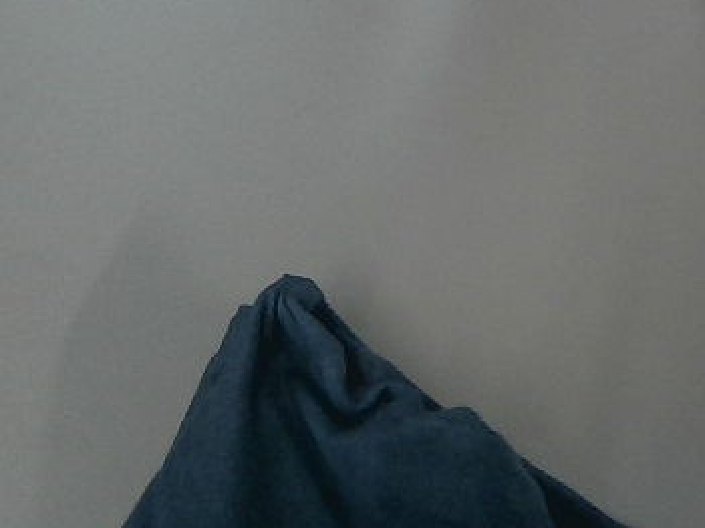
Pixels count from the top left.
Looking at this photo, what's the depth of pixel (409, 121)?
about 35.3 cm

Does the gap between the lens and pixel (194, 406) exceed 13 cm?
yes

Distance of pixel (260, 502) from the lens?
about 27.0 cm

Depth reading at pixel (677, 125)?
about 36.5 cm

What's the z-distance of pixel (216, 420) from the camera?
about 28.1 cm

